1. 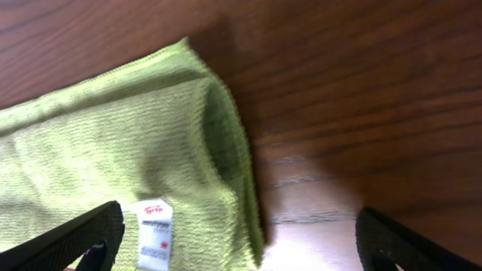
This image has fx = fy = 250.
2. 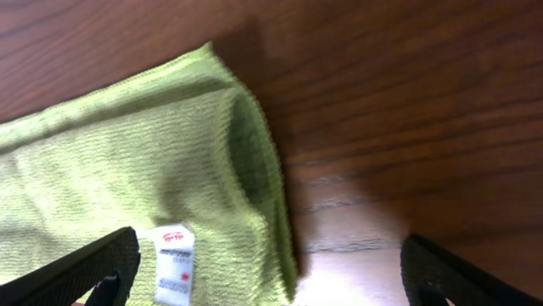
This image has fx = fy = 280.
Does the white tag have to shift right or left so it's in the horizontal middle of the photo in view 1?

Right

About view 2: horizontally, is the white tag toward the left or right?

Left

